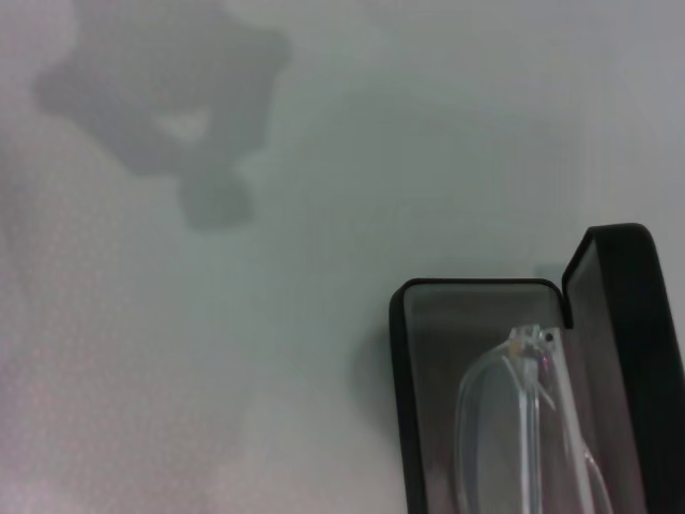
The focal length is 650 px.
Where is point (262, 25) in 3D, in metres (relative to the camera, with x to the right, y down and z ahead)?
(-0.037, -0.099, 0.275)

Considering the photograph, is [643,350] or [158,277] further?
[158,277]

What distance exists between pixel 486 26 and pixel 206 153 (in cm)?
14.8

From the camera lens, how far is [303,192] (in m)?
0.255

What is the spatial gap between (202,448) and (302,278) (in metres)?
0.069

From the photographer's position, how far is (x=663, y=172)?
303mm

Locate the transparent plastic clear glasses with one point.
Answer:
(514, 429)

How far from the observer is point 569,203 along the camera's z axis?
28.2cm

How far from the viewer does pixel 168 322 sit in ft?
0.738

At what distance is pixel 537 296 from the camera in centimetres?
23.5

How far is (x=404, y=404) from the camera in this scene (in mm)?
218

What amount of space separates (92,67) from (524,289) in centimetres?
18.4

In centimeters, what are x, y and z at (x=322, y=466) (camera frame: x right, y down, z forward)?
(-0.9, 7.1, 22.1)

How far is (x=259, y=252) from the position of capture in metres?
0.242

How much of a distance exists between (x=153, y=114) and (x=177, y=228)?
4.9 cm

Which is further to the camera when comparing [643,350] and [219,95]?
[219,95]

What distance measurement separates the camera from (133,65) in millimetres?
256

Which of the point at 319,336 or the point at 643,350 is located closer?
the point at 643,350
